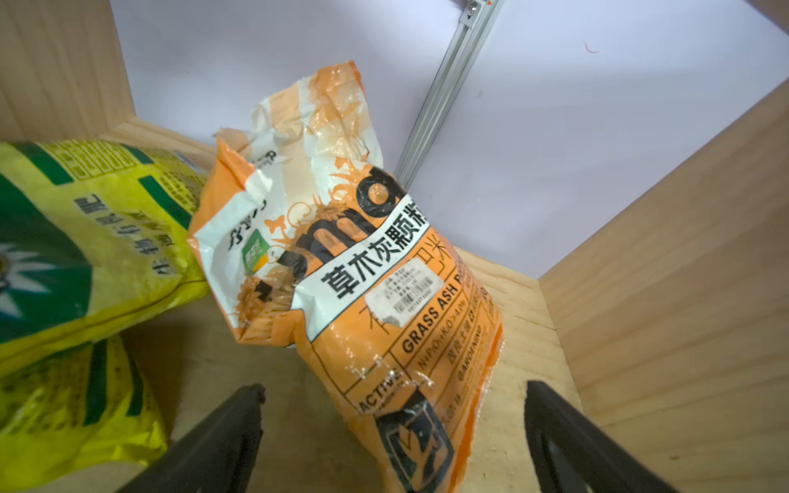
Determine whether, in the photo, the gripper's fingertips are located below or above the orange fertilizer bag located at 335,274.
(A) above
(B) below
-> (B) below
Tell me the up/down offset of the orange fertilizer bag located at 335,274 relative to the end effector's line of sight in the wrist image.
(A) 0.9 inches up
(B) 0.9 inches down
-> (A) 0.9 inches up
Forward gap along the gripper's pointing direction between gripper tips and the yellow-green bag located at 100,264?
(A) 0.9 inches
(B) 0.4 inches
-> (B) 0.4 inches
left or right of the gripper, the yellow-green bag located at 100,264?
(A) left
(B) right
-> (A) left
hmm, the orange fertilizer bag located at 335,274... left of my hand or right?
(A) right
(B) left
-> (B) left
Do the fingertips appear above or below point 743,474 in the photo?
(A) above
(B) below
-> (A) above
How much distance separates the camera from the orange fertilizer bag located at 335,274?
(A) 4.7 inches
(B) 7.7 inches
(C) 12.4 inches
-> (A) 4.7 inches
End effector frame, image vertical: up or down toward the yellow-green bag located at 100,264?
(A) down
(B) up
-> (B) up
